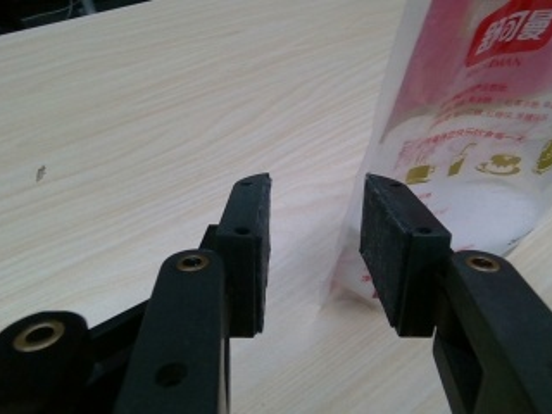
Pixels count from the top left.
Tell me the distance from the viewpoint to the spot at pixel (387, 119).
That's 11.6cm.

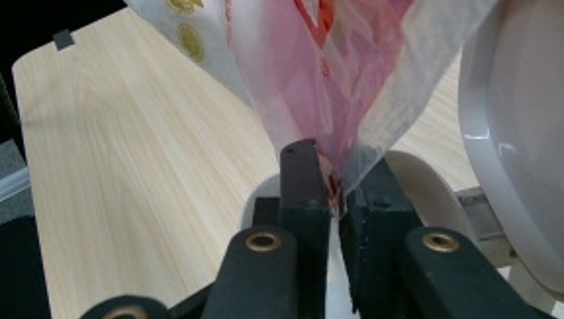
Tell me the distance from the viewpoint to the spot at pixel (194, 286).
That's 25.6cm.

